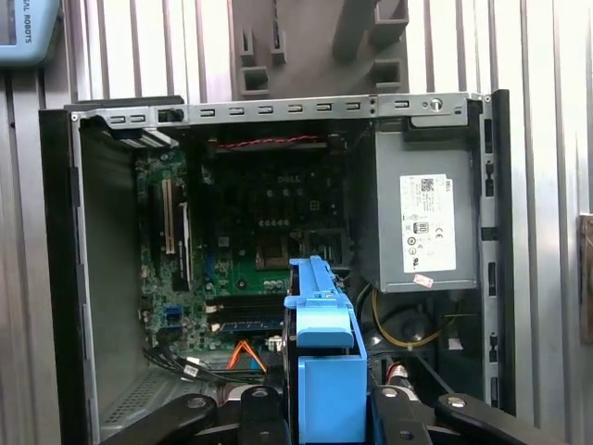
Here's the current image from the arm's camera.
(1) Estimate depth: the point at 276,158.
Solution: 432 mm
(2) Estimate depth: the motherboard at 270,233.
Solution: 436 mm
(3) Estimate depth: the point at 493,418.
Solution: 99 mm
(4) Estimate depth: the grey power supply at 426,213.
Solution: 296 mm
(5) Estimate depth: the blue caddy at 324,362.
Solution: 112 mm
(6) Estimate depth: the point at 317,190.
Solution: 432 mm
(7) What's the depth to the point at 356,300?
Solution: 444 mm
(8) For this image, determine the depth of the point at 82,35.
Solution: 449 mm
